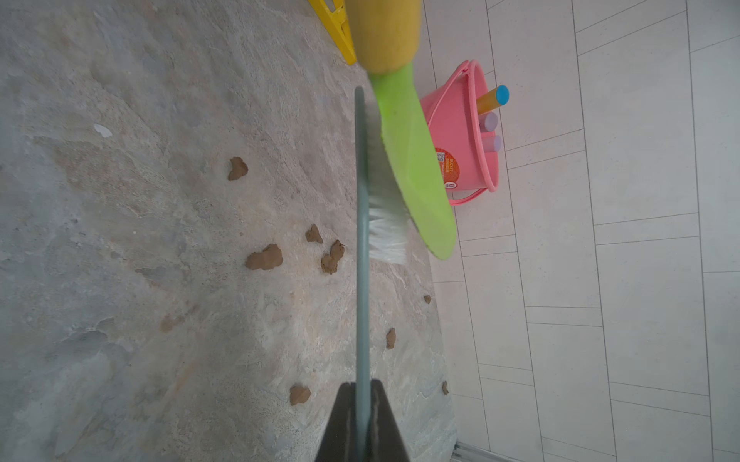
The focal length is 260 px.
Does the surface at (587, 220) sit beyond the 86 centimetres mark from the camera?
Nope.
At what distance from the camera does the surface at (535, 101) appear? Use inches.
Around 20.1 inches.
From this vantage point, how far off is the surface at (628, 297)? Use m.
Around 0.502 metres.
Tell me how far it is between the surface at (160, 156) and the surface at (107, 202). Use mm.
Around 51 millimetres.
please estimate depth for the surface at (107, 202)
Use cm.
Around 18.2 centimetres.
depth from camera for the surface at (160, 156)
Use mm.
Around 211 millimetres.
